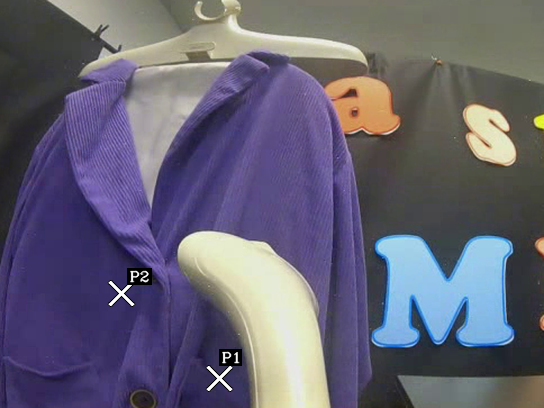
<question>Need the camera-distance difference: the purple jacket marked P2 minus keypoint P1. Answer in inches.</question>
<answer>1.9 inches.</answer>
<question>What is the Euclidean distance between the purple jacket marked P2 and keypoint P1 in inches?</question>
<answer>4.6 inches.</answer>
